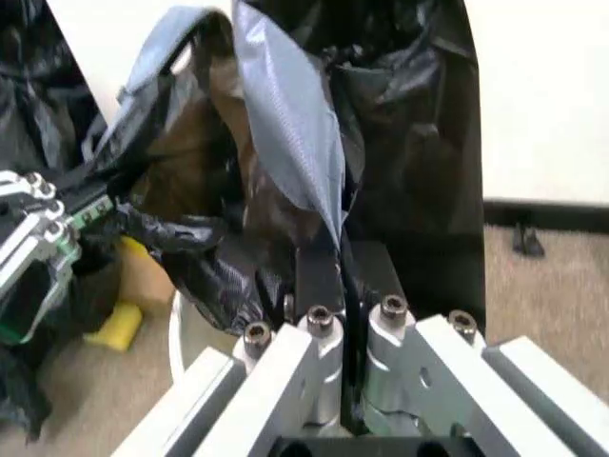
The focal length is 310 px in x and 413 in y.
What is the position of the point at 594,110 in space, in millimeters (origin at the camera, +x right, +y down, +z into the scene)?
(443, -138, 464)

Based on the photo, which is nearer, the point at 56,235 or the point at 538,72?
the point at 56,235

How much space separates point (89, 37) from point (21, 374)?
48.9cm

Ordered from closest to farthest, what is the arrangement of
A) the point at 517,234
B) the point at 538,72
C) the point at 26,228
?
1. the point at 26,228
2. the point at 538,72
3. the point at 517,234

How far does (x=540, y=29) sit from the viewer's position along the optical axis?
0.43m

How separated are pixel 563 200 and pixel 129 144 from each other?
690 mm

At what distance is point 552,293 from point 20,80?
114.2 cm

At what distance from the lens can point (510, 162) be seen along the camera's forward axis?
0.54 meters

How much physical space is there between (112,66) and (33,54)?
0.25 metres

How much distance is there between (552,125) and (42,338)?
893 millimetres

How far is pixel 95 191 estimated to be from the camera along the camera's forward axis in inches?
8.20

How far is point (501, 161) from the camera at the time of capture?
21.45 inches

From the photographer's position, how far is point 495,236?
629mm

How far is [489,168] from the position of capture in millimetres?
557

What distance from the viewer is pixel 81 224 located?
0.20 m

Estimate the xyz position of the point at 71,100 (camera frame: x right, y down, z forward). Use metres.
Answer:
(-0.537, -0.229, 0.710)

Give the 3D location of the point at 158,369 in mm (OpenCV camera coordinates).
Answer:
(-256, 184, 546)

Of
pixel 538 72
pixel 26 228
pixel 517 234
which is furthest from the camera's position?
pixel 517 234

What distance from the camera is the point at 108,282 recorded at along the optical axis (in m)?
0.52

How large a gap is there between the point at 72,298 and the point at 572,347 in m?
0.80

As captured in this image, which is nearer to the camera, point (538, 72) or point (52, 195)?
point (52, 195)

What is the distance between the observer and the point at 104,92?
0.69 meters
